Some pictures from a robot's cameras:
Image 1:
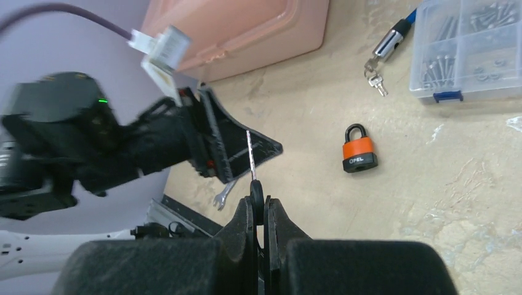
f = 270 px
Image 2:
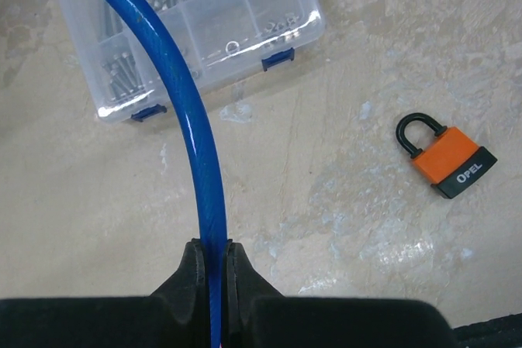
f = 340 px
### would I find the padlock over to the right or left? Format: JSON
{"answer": "right"}

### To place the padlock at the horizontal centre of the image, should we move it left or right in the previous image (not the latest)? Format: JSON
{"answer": "left"}

